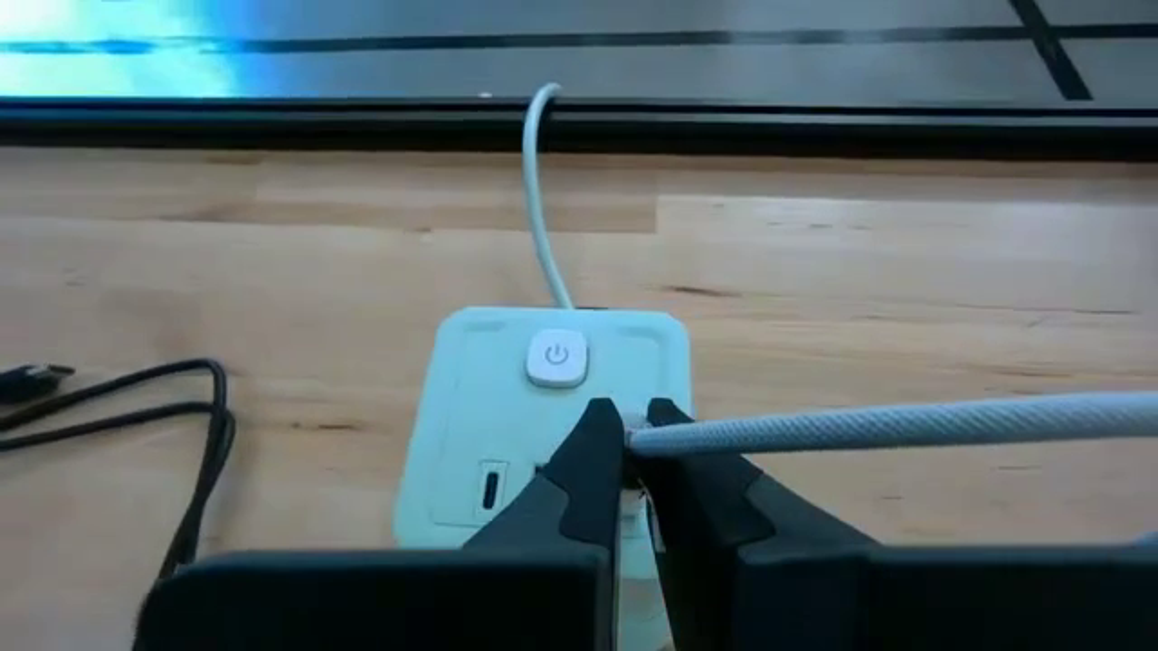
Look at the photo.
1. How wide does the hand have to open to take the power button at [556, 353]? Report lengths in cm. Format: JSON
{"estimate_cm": 1.5}
